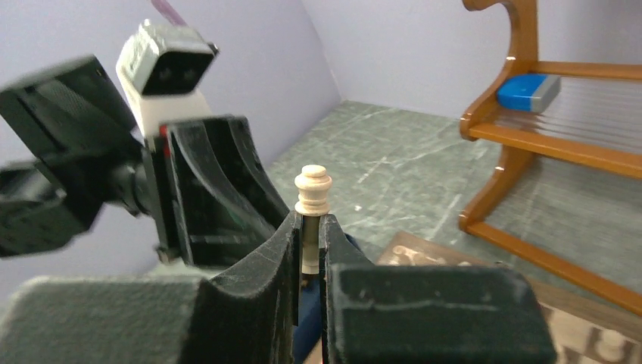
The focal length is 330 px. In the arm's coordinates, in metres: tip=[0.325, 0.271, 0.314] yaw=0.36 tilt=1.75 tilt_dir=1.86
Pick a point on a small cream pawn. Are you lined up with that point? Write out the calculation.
Small cream pawn: at (313, 182)
Going straight down, the gripper lands at: (314, 221)
Gap right in the image ≈ 0.008 m
Gap up in the image ≈ 0.001 m
Image right, in the arm's axes = (cos(yaw), sin(yaw)) = (cos(0.36), sin(0.36)) = (0.936, 0.352)
Image up, in the arm's axes = (-sin(yaw), cos(yaw)) = (-0.352, 0.936)
Move = gap right * image right + gap up * image up = 0.008 * (0.936, 0.352) + 0.001 * (-0.352, 0.936) = (0.007, 0.004) m
Goal = tip + move = (0.325, 0.271) + (0.007, 0.004) = (0.332, 0.275) m
Length of the move = sqrt(0.007^2 + 0.004^2) = 0.008 m
Lined up (within 0.02 m)? 0.008 < 0.02, so yes
